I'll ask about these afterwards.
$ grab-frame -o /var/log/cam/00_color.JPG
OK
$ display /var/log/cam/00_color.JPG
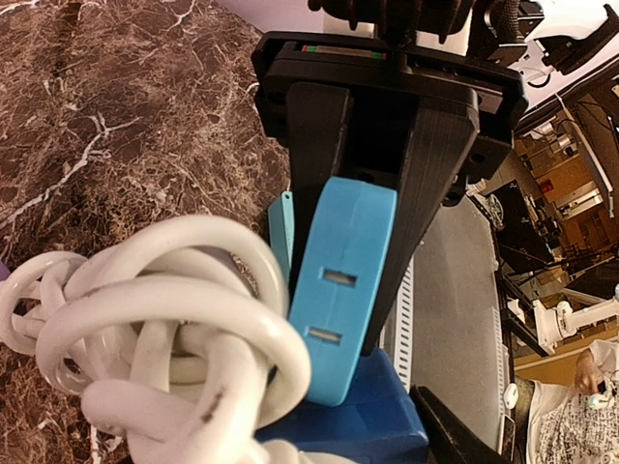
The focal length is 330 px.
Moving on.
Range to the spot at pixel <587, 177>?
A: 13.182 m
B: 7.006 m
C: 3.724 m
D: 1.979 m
C
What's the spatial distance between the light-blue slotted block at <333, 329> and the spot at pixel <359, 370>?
0.030 m.
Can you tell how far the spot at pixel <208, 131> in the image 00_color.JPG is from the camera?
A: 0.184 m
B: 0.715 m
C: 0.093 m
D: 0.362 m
D
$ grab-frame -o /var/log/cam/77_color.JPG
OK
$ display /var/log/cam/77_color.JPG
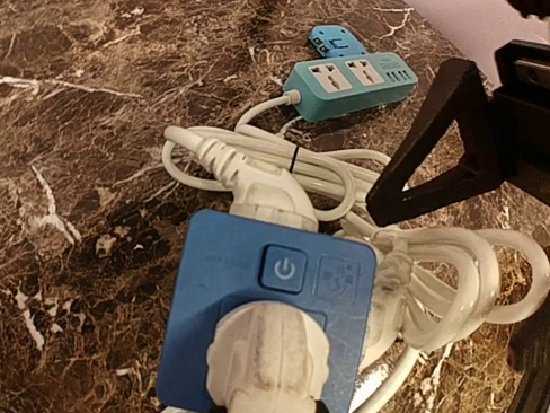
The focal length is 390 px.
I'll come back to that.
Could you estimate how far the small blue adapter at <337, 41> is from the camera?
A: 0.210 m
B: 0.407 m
B
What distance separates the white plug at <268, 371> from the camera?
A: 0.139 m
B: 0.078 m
B
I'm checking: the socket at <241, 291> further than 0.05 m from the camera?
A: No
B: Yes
B
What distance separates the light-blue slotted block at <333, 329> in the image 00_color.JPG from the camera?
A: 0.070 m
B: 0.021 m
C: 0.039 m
A
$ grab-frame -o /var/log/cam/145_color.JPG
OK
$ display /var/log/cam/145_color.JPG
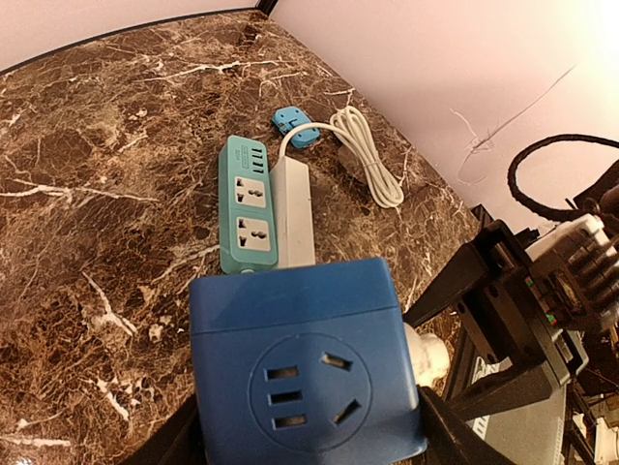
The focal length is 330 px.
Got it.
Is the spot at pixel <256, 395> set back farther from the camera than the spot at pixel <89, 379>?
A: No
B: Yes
A
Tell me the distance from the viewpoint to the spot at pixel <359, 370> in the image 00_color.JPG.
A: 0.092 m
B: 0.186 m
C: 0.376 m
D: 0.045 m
A
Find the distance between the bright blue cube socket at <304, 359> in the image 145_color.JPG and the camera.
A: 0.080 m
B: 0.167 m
A
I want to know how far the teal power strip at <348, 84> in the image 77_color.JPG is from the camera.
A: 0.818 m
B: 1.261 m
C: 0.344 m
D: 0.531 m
C
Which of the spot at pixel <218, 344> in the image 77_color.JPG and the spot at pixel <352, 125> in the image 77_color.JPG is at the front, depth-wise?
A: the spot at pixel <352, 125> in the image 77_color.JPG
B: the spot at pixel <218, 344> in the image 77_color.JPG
B
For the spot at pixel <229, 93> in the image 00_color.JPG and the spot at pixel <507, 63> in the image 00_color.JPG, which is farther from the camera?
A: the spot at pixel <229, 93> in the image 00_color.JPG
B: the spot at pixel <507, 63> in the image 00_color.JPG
A
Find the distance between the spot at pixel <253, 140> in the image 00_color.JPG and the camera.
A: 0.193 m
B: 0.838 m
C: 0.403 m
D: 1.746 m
C
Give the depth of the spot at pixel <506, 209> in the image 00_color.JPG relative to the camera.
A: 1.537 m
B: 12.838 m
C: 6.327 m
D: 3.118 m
D
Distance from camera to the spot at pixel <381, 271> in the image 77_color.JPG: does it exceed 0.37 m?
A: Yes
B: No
B
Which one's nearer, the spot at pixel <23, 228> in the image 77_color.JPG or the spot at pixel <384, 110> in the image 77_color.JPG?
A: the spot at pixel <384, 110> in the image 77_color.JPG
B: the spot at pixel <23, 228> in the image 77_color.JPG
B
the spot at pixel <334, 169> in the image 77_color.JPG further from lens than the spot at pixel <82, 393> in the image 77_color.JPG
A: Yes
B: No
A
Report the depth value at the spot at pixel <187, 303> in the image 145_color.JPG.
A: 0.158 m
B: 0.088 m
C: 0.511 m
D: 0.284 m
D
